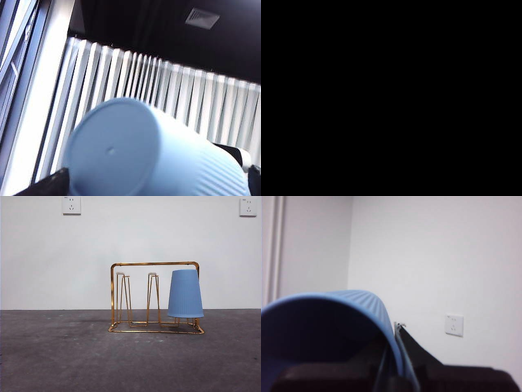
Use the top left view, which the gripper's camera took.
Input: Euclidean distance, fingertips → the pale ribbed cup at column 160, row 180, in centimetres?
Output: 1.5
